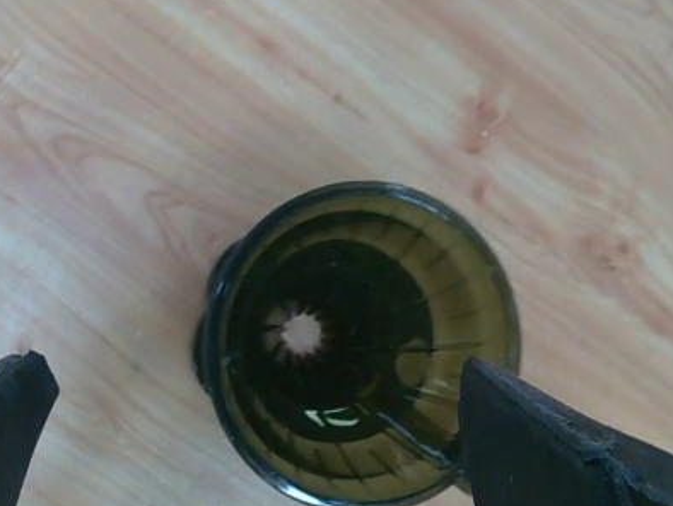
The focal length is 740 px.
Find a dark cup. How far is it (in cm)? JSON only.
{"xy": [362, 298], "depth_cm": 29.6}
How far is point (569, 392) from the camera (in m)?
0.341
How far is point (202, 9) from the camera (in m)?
0.310
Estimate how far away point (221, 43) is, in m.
0.312
